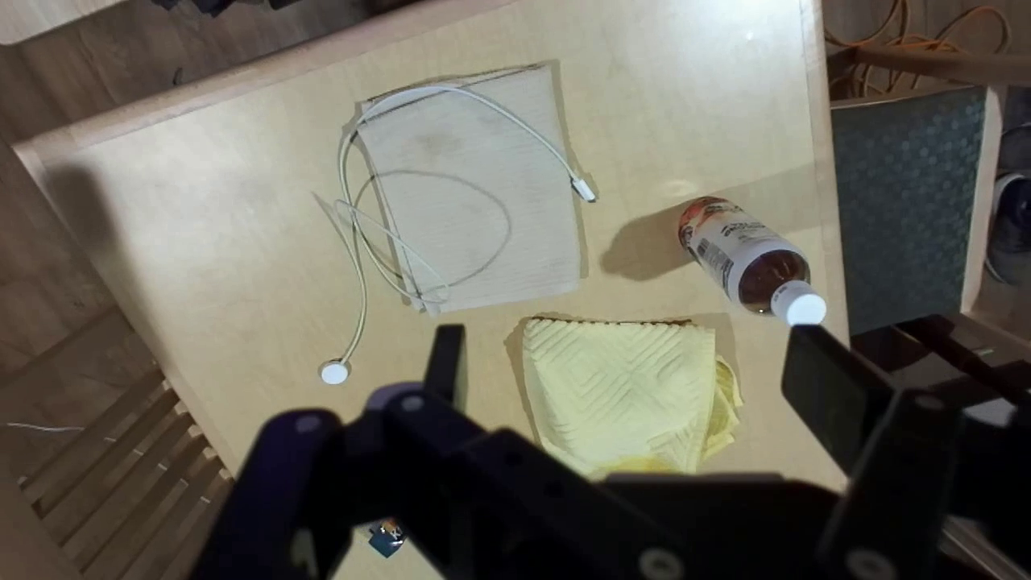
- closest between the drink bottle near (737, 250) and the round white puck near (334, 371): drink bottle
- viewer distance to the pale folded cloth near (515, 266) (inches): 24.0
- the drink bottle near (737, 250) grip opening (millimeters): 66
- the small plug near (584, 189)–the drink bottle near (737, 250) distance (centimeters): 16.3
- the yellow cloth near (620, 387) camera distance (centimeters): 63.5
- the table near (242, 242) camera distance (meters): 0.601
